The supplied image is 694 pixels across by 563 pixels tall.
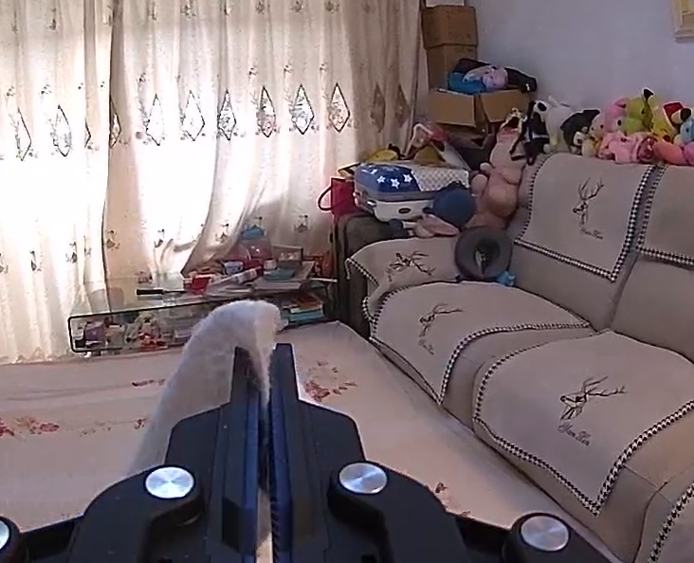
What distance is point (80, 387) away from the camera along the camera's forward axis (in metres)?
2.141

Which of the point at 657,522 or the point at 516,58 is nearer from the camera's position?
the point at 657,522

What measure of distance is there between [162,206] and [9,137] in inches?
33.51

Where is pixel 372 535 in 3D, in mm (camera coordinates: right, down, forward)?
(4, 35, 75)

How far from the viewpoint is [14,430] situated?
5.768ft

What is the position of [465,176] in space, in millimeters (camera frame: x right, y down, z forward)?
(551, -466, 2601)

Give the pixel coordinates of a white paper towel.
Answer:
(207, 372)

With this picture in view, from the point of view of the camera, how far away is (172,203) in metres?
2.807

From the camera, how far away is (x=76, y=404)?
1996 millimetres

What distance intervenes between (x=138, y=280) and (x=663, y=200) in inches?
93.91

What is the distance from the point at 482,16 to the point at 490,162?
88.5 centimetres

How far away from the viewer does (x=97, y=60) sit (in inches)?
97.10

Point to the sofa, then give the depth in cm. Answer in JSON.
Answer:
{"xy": [590, 386], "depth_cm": 139.4}

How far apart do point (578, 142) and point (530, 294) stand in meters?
0.657

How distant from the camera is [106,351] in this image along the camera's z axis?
2.498 metres

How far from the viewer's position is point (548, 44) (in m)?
2.404

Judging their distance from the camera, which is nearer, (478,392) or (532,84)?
(478,392)

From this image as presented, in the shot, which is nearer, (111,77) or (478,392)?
(478,392)

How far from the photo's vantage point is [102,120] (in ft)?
8.415
